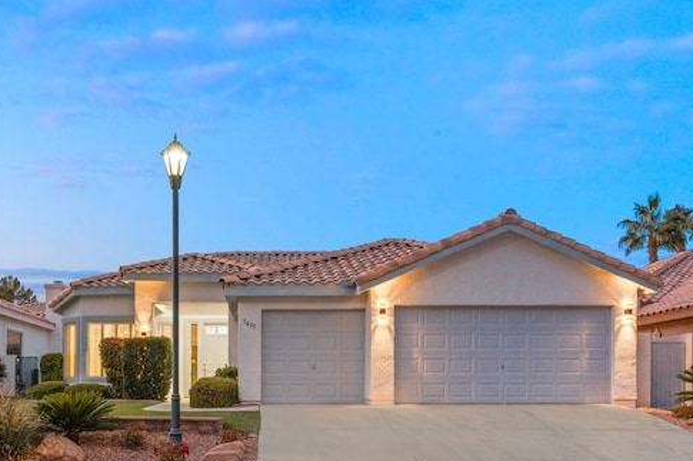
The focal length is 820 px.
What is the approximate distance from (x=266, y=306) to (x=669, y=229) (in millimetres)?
41323

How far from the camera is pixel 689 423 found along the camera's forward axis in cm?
1696

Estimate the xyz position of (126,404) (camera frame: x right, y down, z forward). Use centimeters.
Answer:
(-527, 417, 1945)

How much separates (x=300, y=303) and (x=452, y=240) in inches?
152

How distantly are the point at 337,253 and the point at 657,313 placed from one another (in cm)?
1072

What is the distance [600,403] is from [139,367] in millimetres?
11800

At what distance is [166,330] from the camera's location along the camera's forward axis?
2483 centimetres

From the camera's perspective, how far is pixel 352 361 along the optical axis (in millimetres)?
19540

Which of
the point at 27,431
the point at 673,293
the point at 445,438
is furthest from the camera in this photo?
the point at 673,293

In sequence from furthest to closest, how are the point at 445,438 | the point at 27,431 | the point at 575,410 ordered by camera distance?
1. the point at 575,410
2. the point at 445,438
3. the point at 27,431

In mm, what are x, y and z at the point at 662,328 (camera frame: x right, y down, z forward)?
(10371, 3248, 27258)

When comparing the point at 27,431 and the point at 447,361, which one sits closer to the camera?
the point at 27,431

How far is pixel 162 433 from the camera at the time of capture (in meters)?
14.8

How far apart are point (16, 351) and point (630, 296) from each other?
25410 millimetres

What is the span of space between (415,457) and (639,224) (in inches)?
1804

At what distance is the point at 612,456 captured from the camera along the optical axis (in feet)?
46.2

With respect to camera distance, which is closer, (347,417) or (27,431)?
(27,431)

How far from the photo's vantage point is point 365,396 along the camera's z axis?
19381 millimetres

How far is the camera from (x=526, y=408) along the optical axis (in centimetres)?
1854

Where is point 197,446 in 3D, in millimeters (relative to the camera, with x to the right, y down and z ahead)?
(-2572, 3735, 14075)

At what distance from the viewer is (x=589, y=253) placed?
1928 centimetres

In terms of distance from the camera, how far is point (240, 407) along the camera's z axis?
1852 cm

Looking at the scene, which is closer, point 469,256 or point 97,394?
point 97,394
